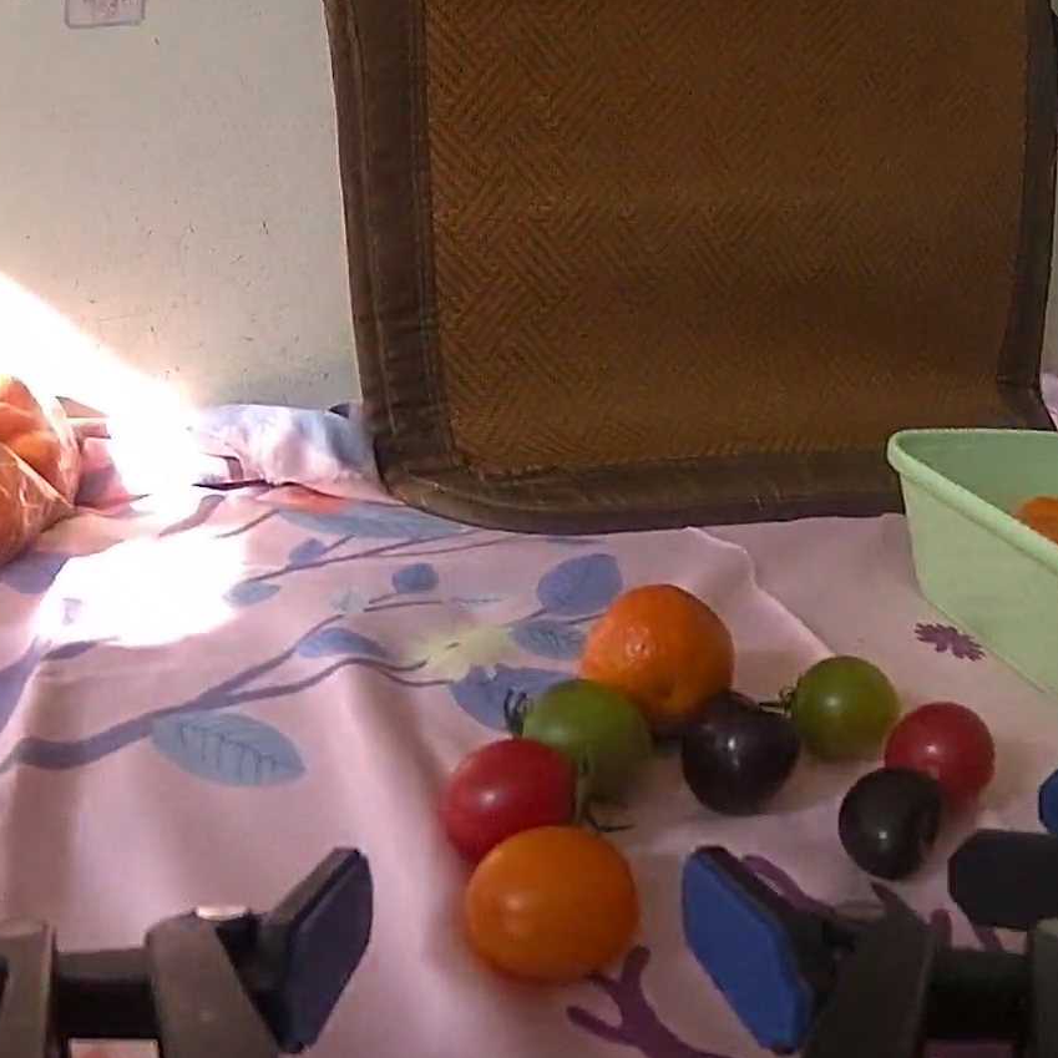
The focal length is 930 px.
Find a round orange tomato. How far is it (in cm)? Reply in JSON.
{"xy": [550, 906], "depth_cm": 16.7}
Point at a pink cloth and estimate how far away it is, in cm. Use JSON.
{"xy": [127, 727], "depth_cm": 22.9}
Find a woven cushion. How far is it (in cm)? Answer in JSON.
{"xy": [702, 114], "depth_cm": 36.6}
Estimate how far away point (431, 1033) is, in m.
0.161
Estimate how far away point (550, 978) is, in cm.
17.0
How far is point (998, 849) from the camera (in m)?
0.163
